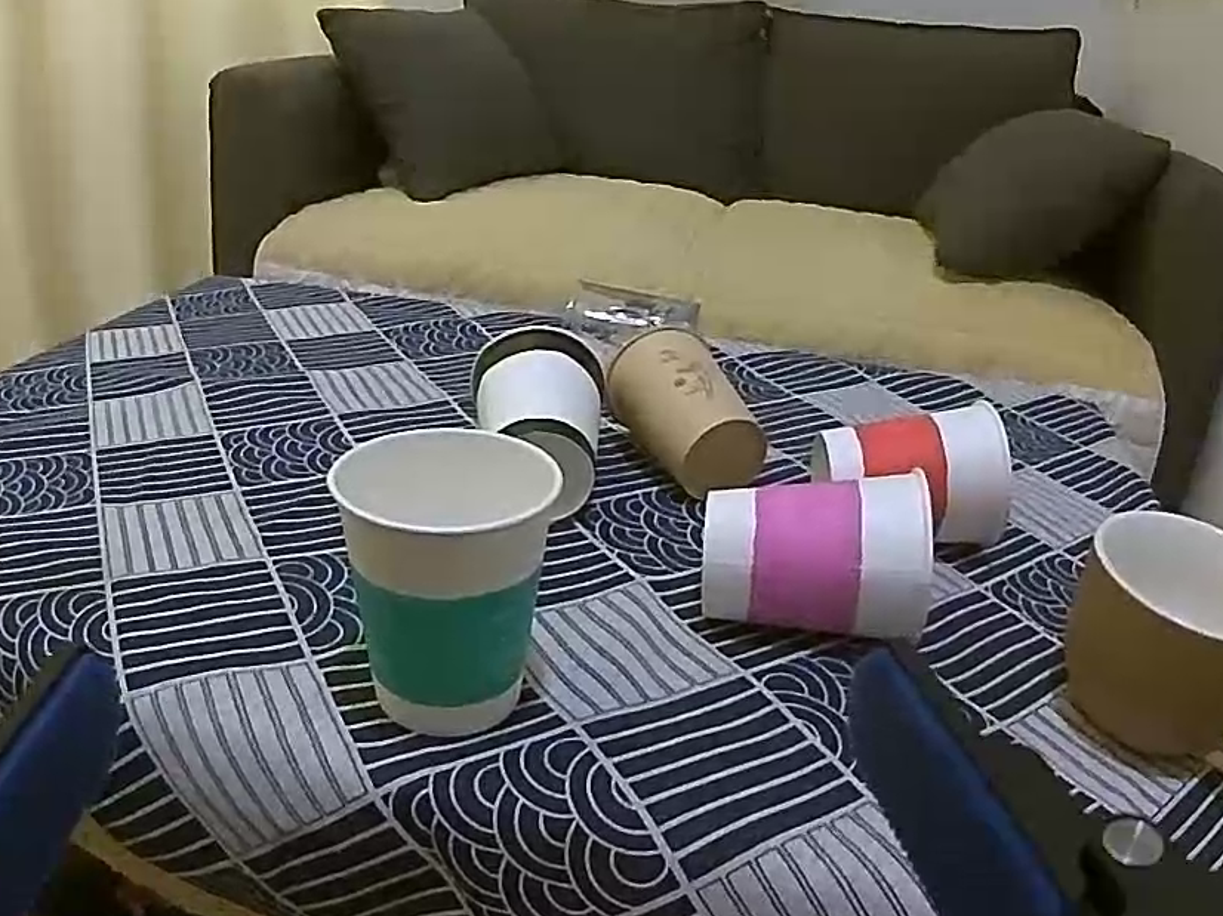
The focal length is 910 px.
Q: Find the true width of the teal-banded cup at (x=441, y=512).
a. 61 mm b. 152 mm c. 240 mm d. 96 mm
A: a.
Q: Please, the length of the teal-banded cup at (x=441, y=512)?
a. 31 mm b. 58 mm c. 107 mm d. 17 mm
A: c.
Q: What distance is the brown mug at (x=1173, y=678) from the camera at?
a. 248 mm b. 385 mm c. 159 mm
A: a.
